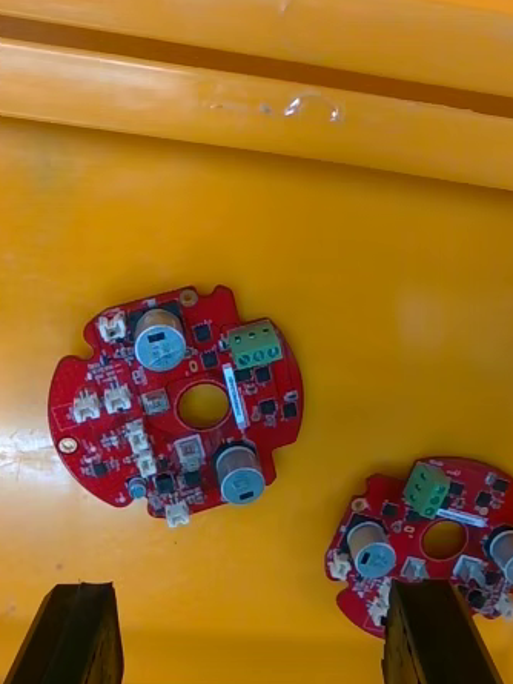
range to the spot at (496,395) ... 23.4 centimetres.
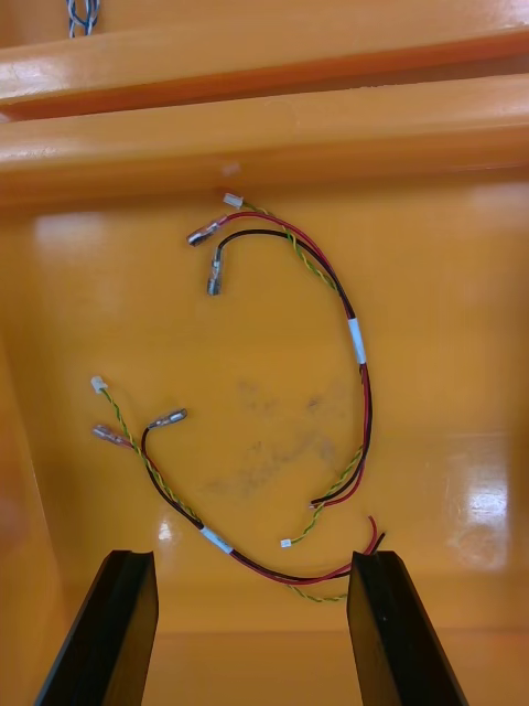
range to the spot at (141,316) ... 21.9 centimetres.
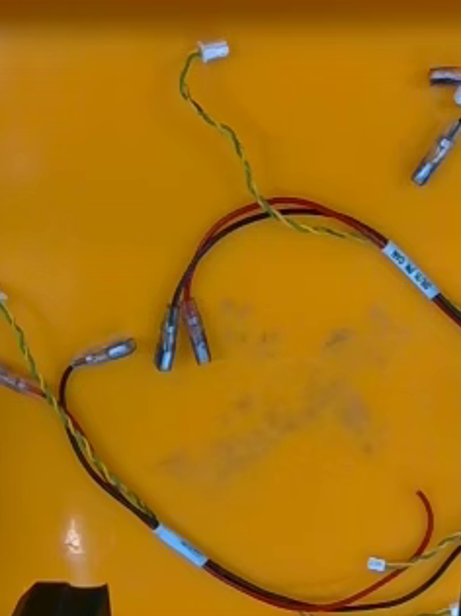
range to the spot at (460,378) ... 25.9 centimetres.
